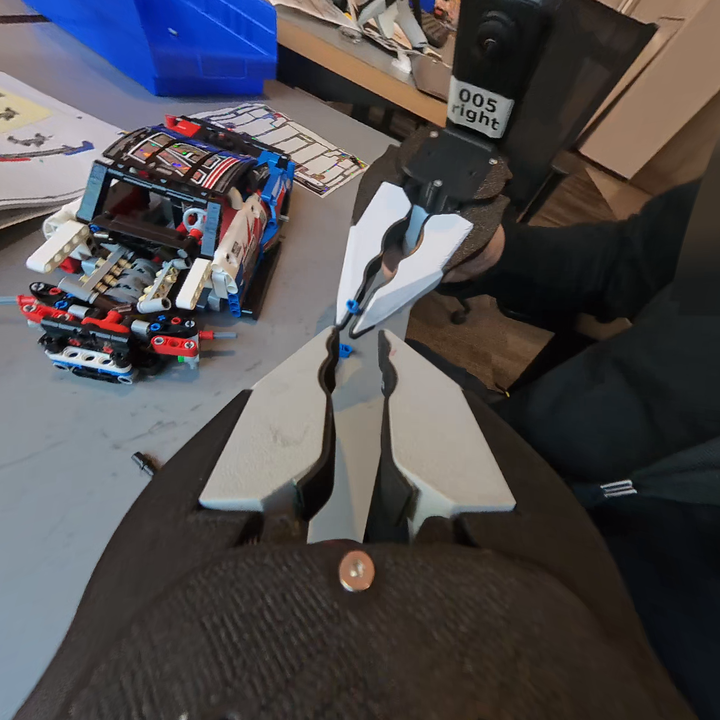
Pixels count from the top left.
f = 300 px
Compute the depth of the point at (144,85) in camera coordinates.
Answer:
around 38.2 centimeters
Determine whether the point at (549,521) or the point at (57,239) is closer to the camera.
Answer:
the point at (549,521)
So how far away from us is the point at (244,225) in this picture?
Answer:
around 22.6 centimeters
